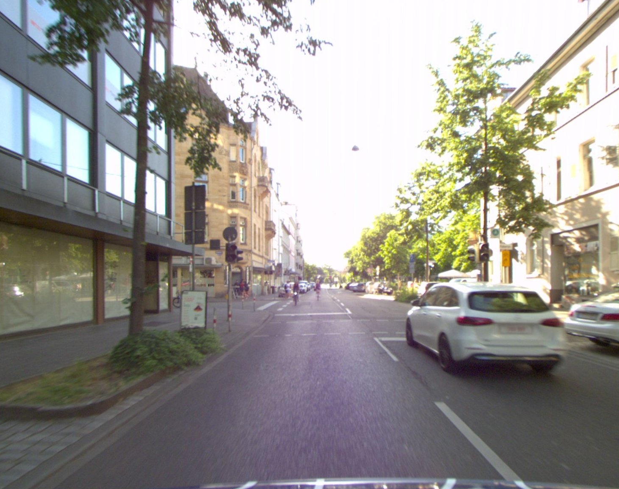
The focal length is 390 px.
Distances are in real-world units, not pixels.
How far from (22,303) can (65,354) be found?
7.81 ft

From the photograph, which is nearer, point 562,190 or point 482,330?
point 482,330

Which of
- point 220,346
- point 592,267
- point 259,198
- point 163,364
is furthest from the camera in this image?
point 259,198

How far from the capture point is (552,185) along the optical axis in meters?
21.3

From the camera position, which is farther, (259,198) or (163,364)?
(259,198)

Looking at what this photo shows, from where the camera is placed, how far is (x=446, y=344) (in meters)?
6.13

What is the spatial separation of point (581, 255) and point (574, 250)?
703 mm

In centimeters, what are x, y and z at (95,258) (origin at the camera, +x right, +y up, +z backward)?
(-691, -50, -1272)

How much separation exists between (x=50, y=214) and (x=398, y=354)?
26.9ft

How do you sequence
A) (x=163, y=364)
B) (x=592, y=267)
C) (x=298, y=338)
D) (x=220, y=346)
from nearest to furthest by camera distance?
(x=163, y=364), (x=220, y=346), (x=298, y=338), (x=592, y=267)

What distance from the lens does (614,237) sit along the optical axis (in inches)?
644

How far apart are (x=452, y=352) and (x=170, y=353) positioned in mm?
4710

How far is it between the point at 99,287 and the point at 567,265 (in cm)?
2144

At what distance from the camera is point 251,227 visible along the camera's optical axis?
39.3 meters

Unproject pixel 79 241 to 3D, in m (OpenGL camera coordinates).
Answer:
(-6.87, 0.01, -11.88)

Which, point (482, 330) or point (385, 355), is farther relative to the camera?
point (385, 355)

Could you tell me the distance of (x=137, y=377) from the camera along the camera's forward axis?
596cm

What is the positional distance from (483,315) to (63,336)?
1068 cm

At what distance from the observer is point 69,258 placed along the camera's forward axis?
11.5 m

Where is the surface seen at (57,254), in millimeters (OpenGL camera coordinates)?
(-6963, -342, -10967)

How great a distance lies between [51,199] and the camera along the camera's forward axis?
35.9 feet

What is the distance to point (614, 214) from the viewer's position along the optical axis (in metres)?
16.5

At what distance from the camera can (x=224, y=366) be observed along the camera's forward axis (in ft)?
25.7
